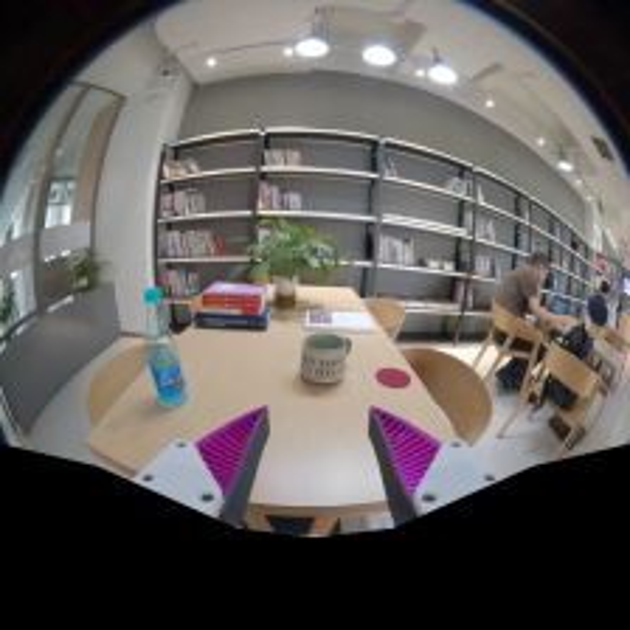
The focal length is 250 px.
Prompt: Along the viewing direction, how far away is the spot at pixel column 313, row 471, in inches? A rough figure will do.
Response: 12 inches

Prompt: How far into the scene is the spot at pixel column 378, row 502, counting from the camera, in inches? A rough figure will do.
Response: 10 inches

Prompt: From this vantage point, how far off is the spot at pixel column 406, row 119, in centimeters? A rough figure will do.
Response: 190 centimeters

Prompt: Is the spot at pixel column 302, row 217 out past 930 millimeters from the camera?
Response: Yes

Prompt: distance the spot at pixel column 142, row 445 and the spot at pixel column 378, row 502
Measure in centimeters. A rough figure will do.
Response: 38 centimeters

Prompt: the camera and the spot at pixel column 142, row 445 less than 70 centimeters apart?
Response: Yes

